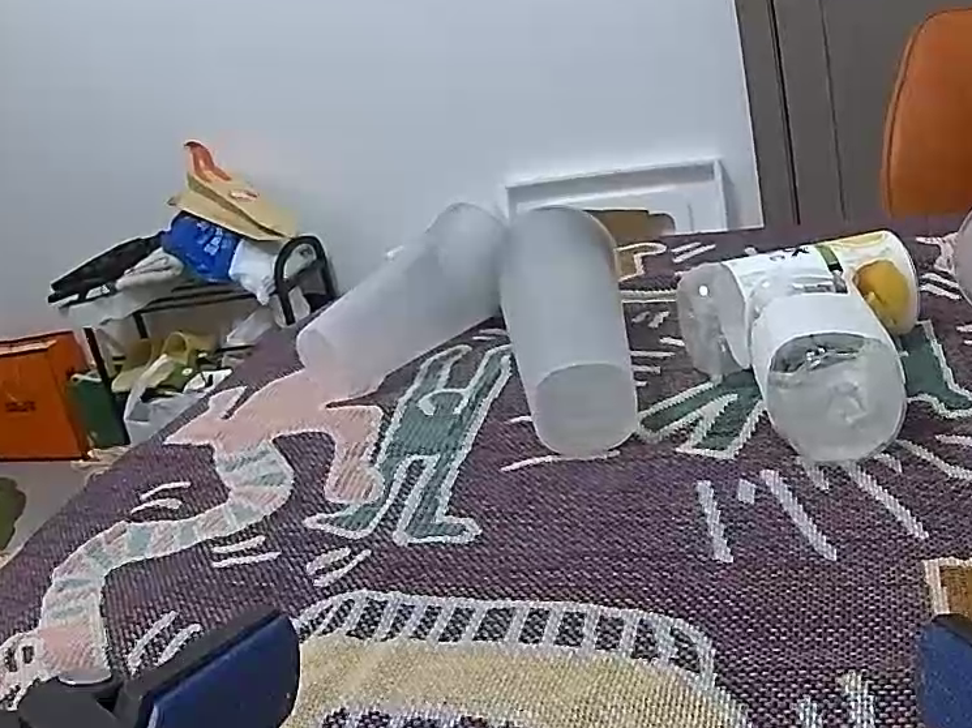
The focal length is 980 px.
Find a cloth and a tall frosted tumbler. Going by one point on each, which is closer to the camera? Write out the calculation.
Cloth: at (639, 668), depth ≈ 33.9 cm
Tall frosted tumbler: at (560, 292), depth ≈ 54.3 cm
Compare the depths: 33.9 < 54.3
Closer to the camera: cloth
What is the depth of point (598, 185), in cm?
200.8
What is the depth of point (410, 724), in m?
0.329
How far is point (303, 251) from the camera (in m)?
2.101
